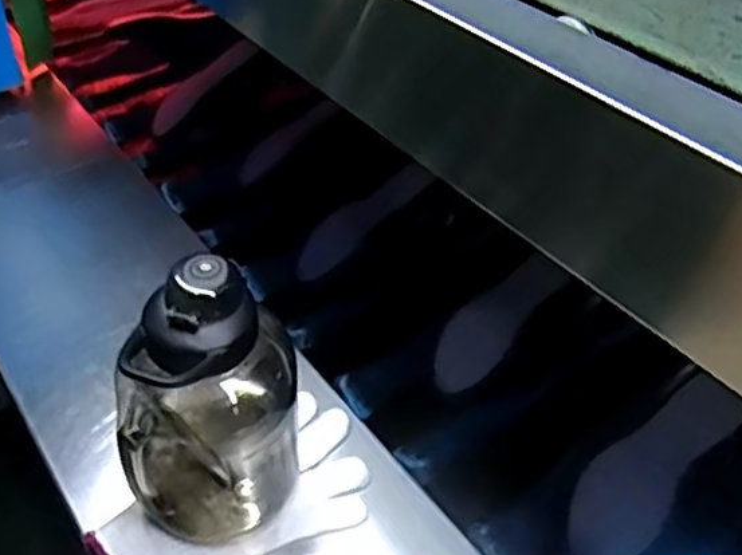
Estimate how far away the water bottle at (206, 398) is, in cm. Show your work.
Edges: (202, 252), (208, 545)
Actual size ≈ 20.8 cm
Size in pixels = √((208 − 202)² + (545 − 252)²) = 293 px
Focal length ≈ 780 px
Depth = focal length × actual size / size in pixels = 780 × 20.8 / 293 = 55.4 cm
